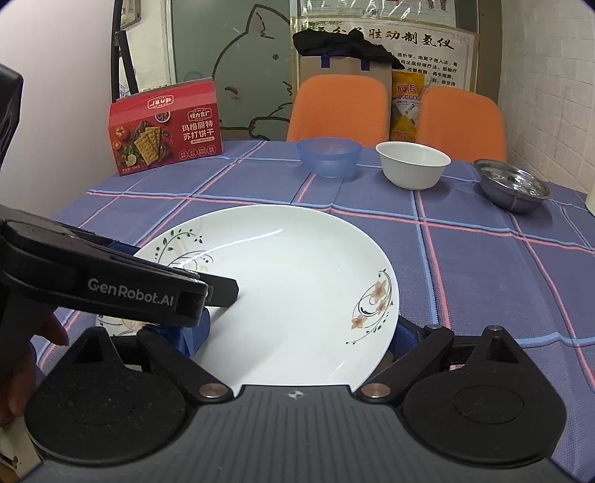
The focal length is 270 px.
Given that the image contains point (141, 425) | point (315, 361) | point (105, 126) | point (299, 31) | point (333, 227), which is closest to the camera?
point (141, 425)

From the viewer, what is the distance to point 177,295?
100mm

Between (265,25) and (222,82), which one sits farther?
(222,82)

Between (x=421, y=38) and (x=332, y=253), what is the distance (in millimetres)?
1425

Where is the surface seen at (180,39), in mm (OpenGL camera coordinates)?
(-758, 1309, -1321)

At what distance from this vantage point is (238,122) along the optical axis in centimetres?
158.9

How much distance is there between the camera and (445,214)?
1.041ft

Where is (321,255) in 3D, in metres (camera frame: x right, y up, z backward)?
(0.015, -0.009, -0.176)

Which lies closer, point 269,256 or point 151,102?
point 269,256

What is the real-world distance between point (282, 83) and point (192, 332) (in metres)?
1.576

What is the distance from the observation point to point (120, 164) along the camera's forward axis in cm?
47.1

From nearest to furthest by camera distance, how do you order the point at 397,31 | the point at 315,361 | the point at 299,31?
the point at 315,361 → the point at 397,31 → the point at 299,31

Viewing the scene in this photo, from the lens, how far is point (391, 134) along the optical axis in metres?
1.190

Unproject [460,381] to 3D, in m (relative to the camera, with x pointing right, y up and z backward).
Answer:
(0.040, -0.034, -0.053)

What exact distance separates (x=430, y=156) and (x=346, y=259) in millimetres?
334

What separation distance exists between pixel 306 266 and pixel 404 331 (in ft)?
0.279

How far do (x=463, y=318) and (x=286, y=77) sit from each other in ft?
5.033

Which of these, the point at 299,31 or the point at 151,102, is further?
the point at 299,31

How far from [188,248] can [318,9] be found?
1.483 m

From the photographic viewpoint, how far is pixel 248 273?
179mm

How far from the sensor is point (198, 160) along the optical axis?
514mm

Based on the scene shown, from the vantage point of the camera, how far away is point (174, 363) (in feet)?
0.213

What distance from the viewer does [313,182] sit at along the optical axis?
1.304 feet
